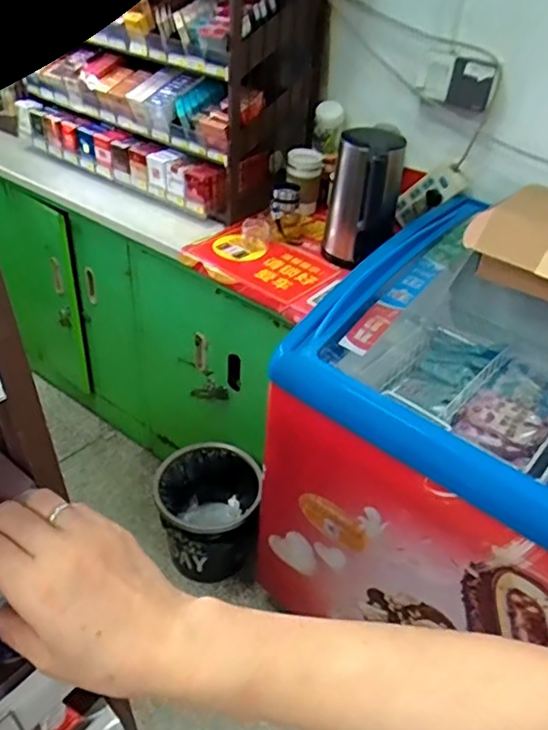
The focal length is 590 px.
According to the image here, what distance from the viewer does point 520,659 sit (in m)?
0.310

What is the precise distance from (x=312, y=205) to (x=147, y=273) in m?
0.456

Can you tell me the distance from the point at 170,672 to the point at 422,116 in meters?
1.306

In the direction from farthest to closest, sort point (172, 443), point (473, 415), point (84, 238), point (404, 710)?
point (172, 443) > point (84, 238) > point (473, 415) > point (404, 710)

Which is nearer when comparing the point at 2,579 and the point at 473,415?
the point at 2,579

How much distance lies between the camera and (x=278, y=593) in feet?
4.513

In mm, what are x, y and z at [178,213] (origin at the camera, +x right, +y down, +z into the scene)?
(-225, -357, 1380)

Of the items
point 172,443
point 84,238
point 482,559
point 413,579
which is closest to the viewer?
point 482,559

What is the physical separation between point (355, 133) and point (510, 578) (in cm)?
85.5

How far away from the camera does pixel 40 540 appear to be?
324 millimetres

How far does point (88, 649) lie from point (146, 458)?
5.292 ft

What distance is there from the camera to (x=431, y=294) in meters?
1.358

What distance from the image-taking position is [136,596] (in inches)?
12.58

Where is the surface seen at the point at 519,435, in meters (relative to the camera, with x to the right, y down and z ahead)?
(0.473, 0.137, 1.132)

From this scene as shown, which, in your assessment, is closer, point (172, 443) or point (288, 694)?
point (288, 694)

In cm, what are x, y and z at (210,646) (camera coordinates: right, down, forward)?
(-3.3, 14.9, 31.1)

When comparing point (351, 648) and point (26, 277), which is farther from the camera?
point (26, 277)

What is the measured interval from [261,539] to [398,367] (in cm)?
53.0

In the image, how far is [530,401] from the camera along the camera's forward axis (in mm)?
1282

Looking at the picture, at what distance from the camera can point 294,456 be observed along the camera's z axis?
1.090m

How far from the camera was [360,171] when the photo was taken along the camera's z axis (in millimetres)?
1138

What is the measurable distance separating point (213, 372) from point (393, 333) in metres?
0.460

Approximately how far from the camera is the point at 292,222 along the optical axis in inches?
51.52
